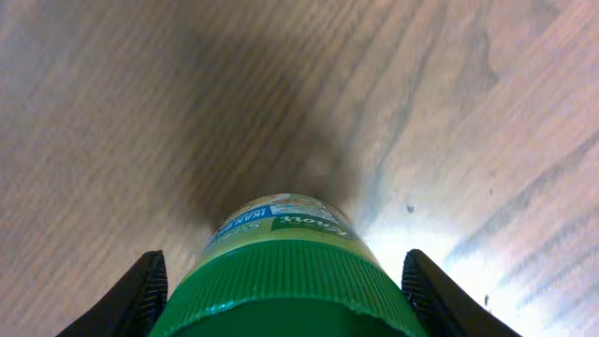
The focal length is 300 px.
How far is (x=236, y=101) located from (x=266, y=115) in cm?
1.5

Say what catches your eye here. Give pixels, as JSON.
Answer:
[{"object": "green-lidded jar", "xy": [280, 233]}]

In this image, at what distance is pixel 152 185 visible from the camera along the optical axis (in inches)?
5.50

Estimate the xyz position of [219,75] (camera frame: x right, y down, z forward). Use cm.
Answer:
(-3.4, -4.1, 13.5)

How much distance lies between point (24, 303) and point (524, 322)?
0.233m

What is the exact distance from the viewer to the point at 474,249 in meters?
0.133

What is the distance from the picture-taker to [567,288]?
131mm

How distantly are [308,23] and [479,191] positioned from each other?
0.104 meters

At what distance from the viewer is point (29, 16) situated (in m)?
0.139

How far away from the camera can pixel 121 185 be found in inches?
5.53

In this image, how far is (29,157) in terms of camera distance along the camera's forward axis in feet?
0.466

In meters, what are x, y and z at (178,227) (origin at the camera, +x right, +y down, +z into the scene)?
(-0.055, 0.028, 0.140)

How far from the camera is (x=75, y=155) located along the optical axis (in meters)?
0.141

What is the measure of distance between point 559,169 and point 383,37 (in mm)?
94

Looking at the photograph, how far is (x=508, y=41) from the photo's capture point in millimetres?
127
